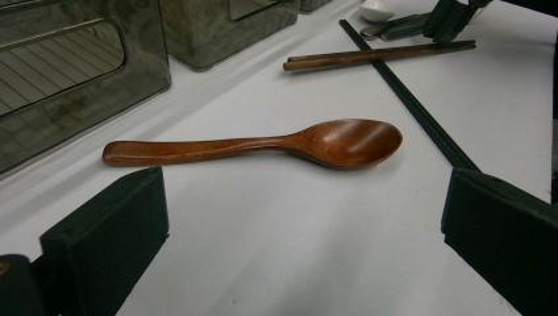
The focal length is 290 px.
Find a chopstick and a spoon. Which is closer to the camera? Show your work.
Chopstick: at (300, 62), depth ~ 24.3 cm
Spoon: at (348, 144), depth ~ 18.9 cm
Comparison: 18.9 < 24.3
Answer: spoon
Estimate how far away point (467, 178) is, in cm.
7.7
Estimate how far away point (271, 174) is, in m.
0.18
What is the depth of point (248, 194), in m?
0.17
